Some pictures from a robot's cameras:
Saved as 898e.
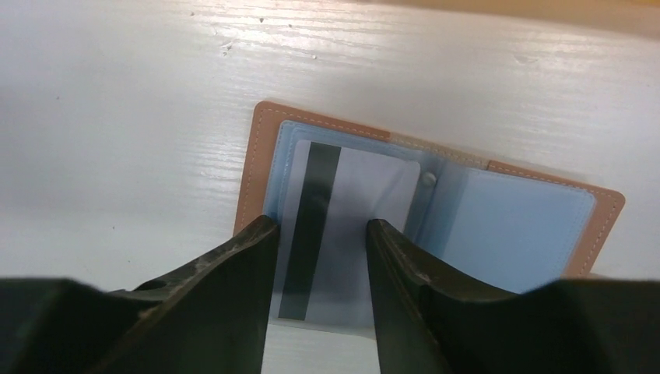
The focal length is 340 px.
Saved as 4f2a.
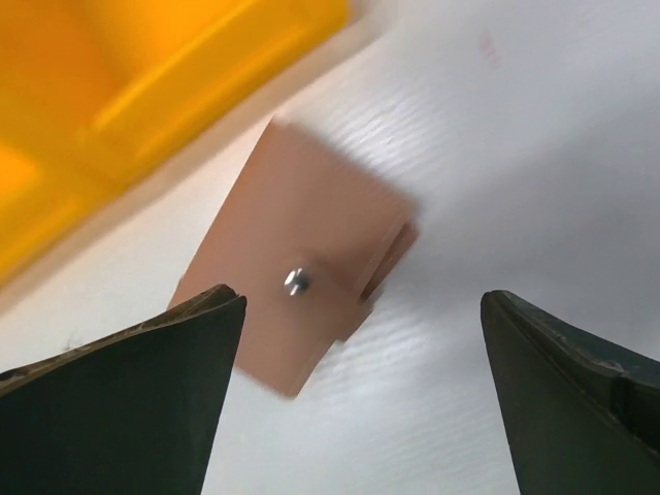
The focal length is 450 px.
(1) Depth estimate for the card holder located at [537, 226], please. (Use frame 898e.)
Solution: 15.2cm from the camera.
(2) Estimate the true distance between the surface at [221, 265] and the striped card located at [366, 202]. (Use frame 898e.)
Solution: Straight line: 7.9cm.
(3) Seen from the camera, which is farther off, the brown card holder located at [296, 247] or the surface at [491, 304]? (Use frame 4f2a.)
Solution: Farther: the brown card holder located at [296, 247]
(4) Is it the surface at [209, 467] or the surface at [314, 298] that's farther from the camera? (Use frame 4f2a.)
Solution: I think the surface at [209, 467].
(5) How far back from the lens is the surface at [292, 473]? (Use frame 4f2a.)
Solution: Looks like 23.4cm.
